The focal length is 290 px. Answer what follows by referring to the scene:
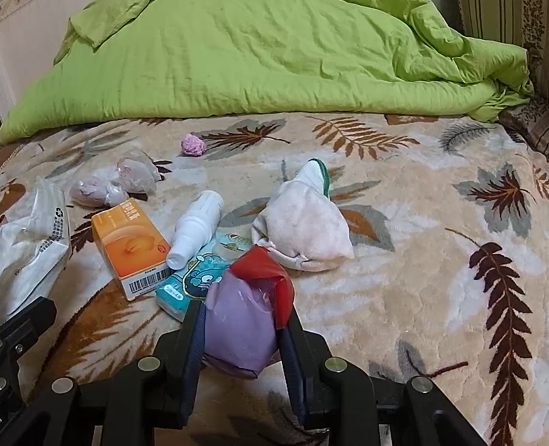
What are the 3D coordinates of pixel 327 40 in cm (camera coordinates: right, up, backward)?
(11.9, 37.1, -50.5)

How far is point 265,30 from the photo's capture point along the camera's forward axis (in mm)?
489

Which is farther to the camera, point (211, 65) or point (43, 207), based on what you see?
point (211, 65)

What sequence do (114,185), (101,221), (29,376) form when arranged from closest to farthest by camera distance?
(29,376) < (101,221) < (114,185)

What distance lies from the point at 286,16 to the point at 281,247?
548mm

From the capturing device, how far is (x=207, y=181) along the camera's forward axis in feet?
1.027

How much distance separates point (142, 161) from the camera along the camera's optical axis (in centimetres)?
27.9

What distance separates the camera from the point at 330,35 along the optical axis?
19.97 inches

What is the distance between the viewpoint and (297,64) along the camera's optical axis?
490 mm

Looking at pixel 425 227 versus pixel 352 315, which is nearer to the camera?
pixel 352 315

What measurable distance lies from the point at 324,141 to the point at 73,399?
0.390 meters

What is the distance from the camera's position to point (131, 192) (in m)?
0.279

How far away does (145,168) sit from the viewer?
277 mm

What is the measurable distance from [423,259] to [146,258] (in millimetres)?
215

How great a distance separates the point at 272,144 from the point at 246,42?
0.894ft

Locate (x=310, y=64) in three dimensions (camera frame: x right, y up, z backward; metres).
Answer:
(0.076, 0.297, -0.488)

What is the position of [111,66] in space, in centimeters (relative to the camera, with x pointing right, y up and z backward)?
(-31.0, 31.7, -44.7)

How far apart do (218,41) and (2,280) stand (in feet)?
1.769

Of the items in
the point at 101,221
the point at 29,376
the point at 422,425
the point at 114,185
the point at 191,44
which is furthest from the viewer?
the point at 191,44

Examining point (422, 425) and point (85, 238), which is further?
point (85, 238)

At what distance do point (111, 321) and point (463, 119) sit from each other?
668 mm

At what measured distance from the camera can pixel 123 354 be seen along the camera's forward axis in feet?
0.500

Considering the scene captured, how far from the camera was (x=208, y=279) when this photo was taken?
0.184 metres
